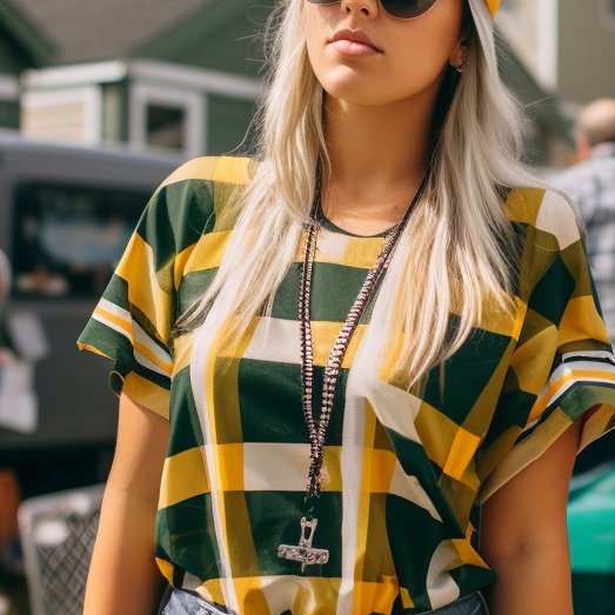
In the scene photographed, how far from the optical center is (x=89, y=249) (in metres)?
7.18

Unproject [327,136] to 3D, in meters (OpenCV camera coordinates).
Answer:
(0.03, -0.21, 1.58)

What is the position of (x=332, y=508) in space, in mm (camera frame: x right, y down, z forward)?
(27, 217, 1354)

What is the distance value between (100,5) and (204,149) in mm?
2721

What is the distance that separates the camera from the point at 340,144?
1.56 meters

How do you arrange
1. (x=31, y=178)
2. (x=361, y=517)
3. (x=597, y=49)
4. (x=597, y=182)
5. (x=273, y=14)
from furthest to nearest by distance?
1. (x=597, y=49)
2. (x=31, y=178)
3. (x=597, y=182)
4. (x=273, y=14)
5. (x=361, y=517)

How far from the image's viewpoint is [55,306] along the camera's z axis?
6902mm

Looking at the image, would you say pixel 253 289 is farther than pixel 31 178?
No

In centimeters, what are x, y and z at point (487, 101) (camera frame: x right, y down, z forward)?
(22, -25, 153)

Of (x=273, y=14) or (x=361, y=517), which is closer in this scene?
(x=361, y=517)

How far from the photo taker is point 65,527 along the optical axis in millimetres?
5247

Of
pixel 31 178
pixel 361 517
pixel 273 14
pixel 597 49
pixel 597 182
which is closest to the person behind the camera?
pixel 361 517

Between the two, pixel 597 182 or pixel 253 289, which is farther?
pixel 597 182

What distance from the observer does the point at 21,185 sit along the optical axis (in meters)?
6.79

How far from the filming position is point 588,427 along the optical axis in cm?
143

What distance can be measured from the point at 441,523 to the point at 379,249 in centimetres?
33

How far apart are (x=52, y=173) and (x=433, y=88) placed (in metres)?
5.60

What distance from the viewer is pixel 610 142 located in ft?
15.1

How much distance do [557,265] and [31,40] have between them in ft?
41.5

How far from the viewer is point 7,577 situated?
22.0 ft

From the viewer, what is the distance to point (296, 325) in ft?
4.63

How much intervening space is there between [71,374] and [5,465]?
59cm

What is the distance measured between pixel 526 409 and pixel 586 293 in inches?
6.2
